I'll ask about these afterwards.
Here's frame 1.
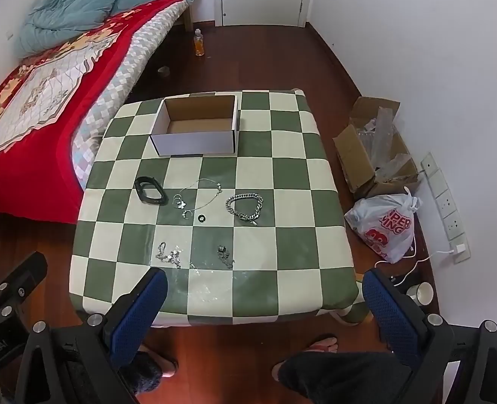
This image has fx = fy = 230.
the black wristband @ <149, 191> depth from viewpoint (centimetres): 45.6
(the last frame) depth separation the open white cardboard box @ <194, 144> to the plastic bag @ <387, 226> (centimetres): 23.5
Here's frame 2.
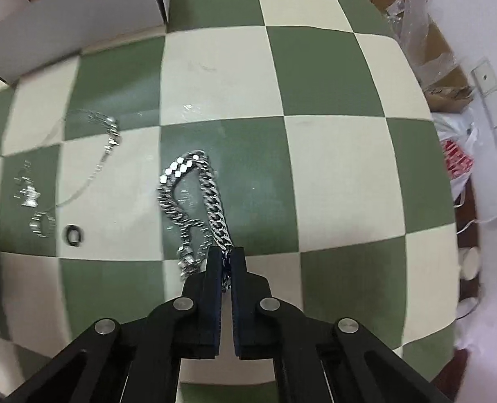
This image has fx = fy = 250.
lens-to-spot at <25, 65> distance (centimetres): 13.1
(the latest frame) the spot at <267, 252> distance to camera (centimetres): 13.6
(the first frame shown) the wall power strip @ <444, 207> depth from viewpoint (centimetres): 64.0
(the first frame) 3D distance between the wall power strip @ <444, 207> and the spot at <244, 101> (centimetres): 79.7
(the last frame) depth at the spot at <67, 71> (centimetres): 14.3
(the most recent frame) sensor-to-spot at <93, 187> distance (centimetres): 13.5
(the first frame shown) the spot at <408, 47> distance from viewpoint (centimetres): 67.2
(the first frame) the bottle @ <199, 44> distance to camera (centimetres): 145.1
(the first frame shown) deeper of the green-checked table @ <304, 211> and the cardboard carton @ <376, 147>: cardboard carton
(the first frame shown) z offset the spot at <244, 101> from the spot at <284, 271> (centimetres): 20.4
